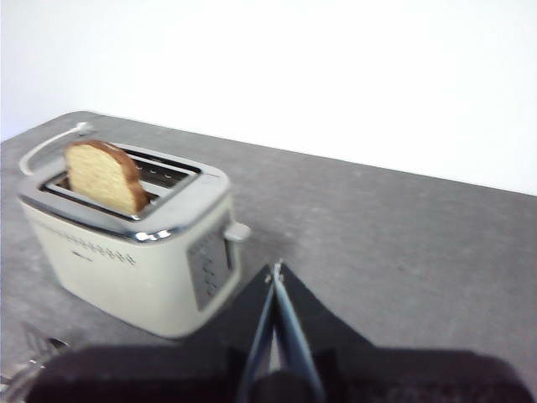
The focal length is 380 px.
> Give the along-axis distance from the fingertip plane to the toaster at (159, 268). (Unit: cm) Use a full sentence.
The forward distance from the fingertips along the tool axis to the toaster is 23.5 cm.
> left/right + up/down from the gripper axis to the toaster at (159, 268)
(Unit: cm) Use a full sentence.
In the gripper's frame, pointing the fingers straight at the toaster at (159, 268) calls for a shift of 11.9 cm left and 13.5 cm down.
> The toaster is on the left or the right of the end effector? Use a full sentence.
Horizontally, the toaster is offset from the gripper to the left.
